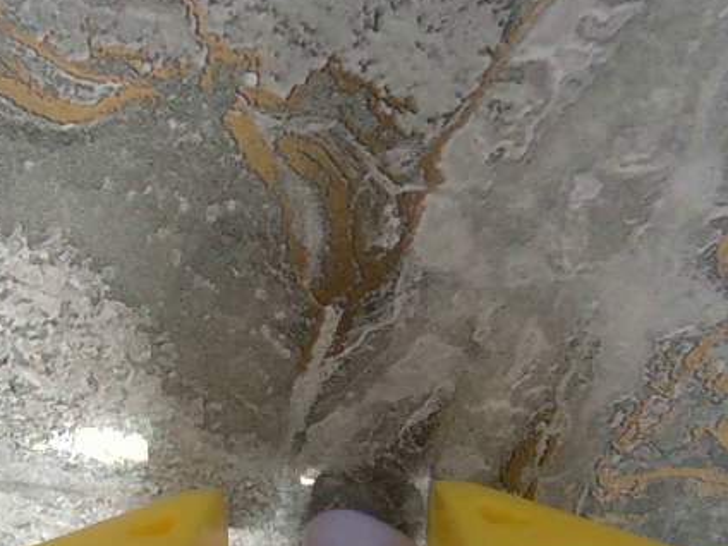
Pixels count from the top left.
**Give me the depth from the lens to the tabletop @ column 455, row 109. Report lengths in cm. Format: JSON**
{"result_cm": 8}

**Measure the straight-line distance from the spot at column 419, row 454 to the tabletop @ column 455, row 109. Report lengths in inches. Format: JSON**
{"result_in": 2}

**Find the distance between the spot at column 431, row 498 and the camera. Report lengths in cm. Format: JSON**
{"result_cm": 9}

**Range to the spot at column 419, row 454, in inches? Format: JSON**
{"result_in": 4}

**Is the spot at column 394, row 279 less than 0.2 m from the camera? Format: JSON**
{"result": true}

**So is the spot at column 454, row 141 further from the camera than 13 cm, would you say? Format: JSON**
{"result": false}

